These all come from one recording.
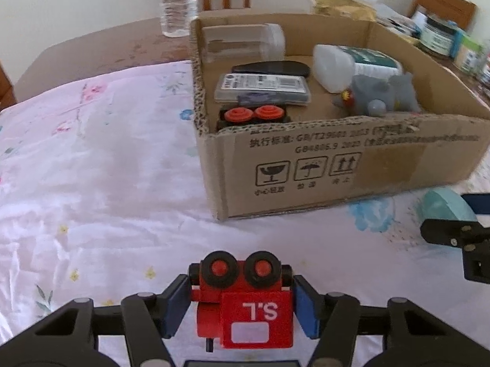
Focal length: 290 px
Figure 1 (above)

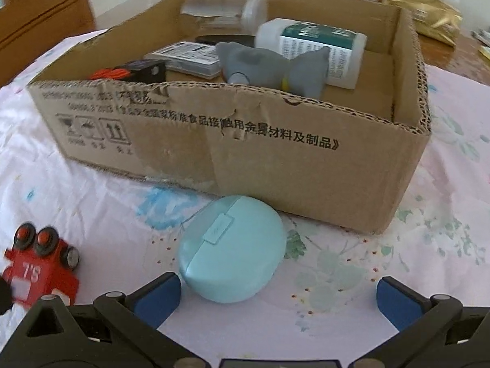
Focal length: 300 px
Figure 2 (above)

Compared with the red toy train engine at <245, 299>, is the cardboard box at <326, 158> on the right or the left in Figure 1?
right
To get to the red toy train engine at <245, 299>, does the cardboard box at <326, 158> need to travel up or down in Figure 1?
down
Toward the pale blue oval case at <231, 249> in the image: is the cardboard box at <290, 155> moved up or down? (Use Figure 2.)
down
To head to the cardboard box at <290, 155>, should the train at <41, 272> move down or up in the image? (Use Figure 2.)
up
